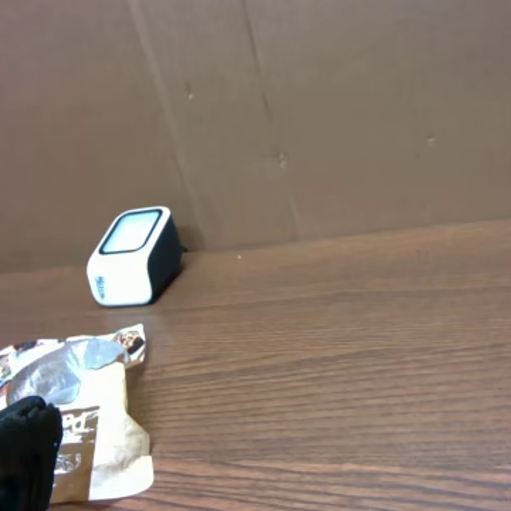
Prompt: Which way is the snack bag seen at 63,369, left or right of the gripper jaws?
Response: Left.

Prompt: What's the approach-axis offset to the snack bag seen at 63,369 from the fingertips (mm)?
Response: About 244 millimeters.

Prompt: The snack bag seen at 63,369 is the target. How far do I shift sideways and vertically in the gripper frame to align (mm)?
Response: Left 203 millimeters, then down 184 millimeters.

